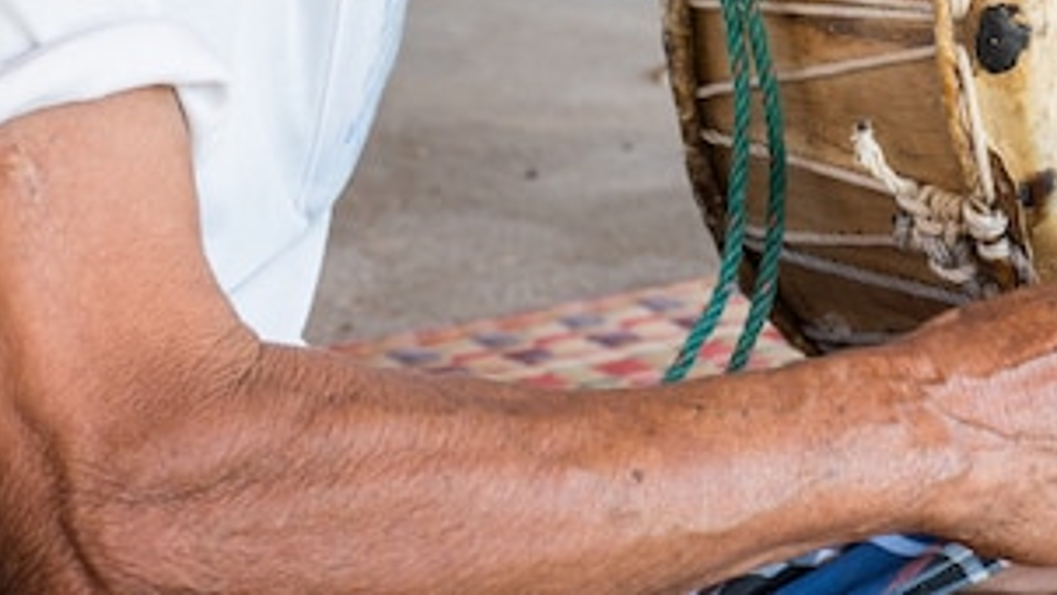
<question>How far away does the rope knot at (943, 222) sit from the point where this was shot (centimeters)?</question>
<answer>149.5 cm</answer>
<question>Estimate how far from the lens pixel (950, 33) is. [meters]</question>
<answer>1.456 m</answer>
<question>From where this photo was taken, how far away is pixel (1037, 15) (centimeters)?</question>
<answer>145.8 cm</answer>
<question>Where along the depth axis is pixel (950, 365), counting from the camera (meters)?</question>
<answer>1.329 m</answer>
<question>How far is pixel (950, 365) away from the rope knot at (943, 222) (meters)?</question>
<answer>0.168 m</answer>
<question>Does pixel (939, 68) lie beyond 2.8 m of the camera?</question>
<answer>Nope</answer>
